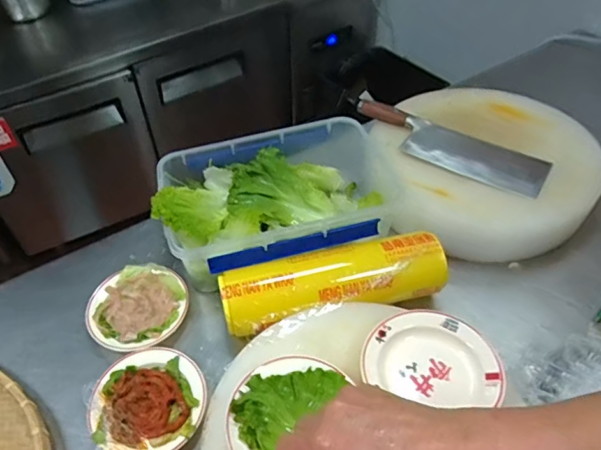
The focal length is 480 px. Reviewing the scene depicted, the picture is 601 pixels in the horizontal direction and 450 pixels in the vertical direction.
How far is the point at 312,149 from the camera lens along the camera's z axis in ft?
3.117

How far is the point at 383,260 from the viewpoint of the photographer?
716mm

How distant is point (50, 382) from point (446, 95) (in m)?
0.932

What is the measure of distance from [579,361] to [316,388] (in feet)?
1.072

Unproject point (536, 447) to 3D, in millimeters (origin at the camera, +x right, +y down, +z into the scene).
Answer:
(132, 125, 281)

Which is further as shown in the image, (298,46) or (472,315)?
(298,46)

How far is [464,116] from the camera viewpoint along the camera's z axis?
1024 millimetres

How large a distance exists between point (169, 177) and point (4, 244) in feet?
3.621

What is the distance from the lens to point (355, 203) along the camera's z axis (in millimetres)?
911

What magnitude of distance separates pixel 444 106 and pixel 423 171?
0.245 meters

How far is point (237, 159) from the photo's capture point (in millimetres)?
857

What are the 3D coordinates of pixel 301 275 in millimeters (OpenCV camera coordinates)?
(0, 73, 688)

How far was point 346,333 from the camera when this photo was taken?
64.9 cm

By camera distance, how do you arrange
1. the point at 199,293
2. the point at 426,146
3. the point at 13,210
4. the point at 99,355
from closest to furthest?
the point at 99,355 < the point at 199,293 < the point at 426,146 < the point at 13,210

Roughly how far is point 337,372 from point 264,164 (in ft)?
1.275

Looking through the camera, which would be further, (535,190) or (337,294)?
(535,190)

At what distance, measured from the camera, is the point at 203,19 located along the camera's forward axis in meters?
1.669

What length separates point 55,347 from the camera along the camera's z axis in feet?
2.307

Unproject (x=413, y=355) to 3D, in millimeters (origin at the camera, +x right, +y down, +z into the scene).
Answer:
(138, 161, 604)

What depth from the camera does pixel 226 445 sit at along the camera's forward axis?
53.2 cm

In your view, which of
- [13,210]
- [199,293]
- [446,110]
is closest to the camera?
[199,293]

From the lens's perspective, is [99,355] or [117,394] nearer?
[117,394]

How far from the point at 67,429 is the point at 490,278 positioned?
2.228 feet
